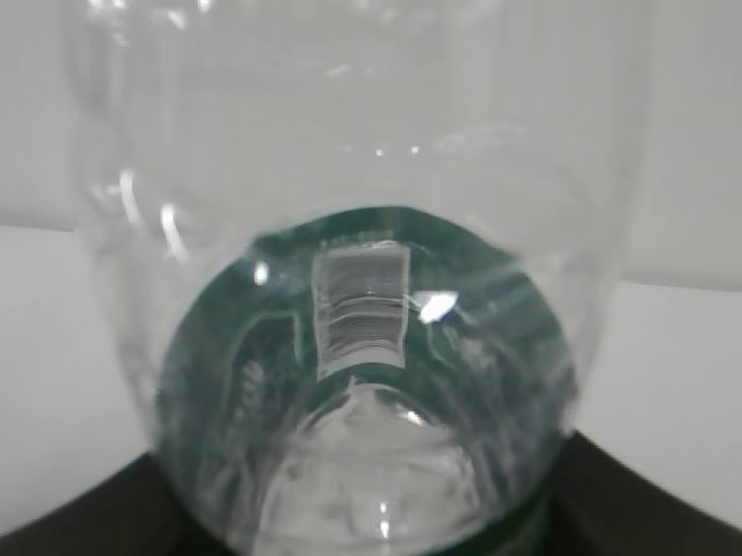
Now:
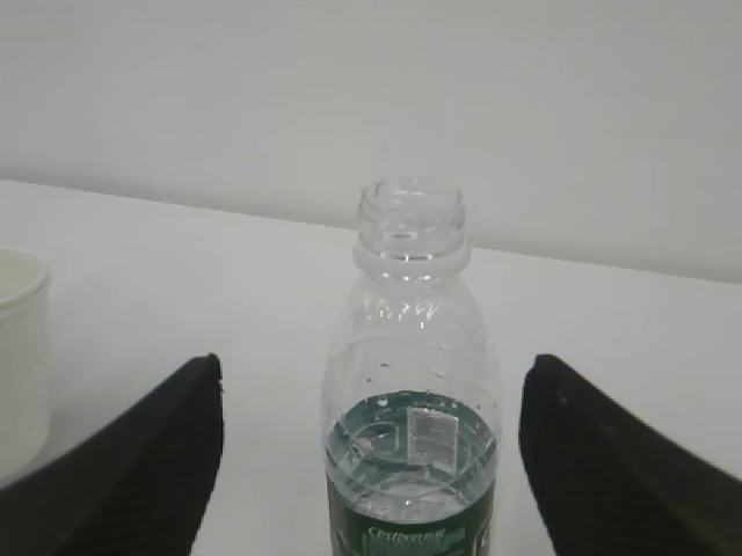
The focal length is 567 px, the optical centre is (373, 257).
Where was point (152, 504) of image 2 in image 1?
on the gripper
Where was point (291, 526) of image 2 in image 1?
out of view
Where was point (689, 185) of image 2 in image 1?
[604, 184]
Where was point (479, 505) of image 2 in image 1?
moved
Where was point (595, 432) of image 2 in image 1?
on the gripper
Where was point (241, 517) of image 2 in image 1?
out of view
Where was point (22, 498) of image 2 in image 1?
on the gripper
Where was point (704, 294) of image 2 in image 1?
[626, 295]
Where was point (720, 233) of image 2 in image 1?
[637, 231]
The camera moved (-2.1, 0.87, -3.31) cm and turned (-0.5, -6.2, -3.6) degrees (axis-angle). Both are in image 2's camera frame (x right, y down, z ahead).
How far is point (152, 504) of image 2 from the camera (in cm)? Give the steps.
Match in image 1: it moves with the camera, so can't triangulate
Depth by eye ≈ 8.6 cm
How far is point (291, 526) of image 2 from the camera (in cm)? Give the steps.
Match in image 1: out of view, so can't triangulate
Depth by eye ≈ 26.1 cm
